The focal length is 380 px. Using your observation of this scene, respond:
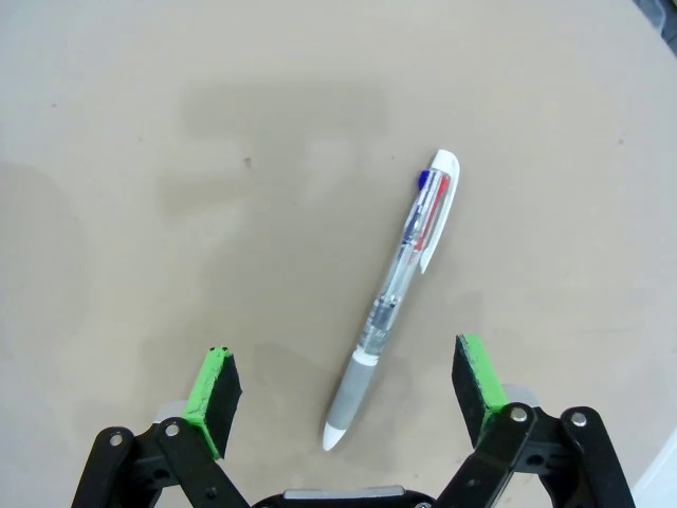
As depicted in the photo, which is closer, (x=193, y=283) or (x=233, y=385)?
(x=233, y=385)

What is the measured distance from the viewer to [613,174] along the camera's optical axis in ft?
0.55

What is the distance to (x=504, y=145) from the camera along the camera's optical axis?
153 mm

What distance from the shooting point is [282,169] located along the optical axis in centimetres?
14.0

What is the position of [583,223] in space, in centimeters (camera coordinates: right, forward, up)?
(12.7, 17.2, 2.0)

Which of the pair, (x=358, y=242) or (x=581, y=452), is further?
(x=358, y=242)

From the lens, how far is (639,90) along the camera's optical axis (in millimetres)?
159

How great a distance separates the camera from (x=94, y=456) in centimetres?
7.4

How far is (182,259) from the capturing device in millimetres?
142

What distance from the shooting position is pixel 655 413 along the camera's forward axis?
0.24 meters

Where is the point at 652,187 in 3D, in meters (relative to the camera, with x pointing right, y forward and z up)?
(0.192, 0.177, 0.045)

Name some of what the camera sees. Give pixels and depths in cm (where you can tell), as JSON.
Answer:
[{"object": "clear pen", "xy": [398, 279]}, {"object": "table", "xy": [160, 127], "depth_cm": 12.8}]

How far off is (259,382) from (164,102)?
12.2cm

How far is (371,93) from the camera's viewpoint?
0.14m

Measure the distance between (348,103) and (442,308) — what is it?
3.80 inches

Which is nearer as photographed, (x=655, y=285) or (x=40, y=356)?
(x=40, y=356)

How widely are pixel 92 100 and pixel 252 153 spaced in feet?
0.23

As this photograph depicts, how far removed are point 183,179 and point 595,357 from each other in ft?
0.81
